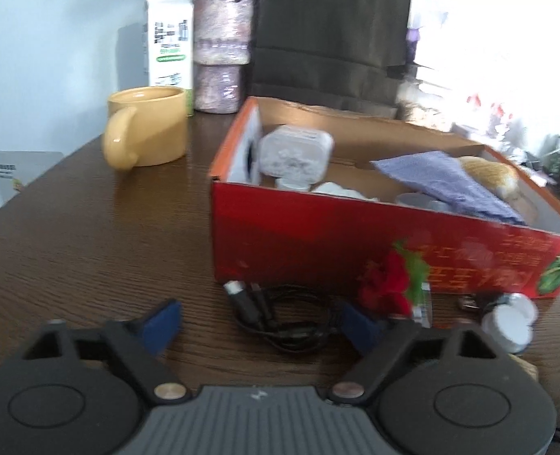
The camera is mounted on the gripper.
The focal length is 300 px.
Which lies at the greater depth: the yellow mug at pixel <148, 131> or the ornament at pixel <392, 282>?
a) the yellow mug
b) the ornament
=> a
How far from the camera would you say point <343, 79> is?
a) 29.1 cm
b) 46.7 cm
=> b
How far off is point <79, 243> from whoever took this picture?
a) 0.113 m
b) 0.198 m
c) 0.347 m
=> b
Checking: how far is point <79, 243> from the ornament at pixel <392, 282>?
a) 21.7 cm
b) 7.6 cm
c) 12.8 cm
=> a
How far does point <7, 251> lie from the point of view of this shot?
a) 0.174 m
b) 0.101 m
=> a
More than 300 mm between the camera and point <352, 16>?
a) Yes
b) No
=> a
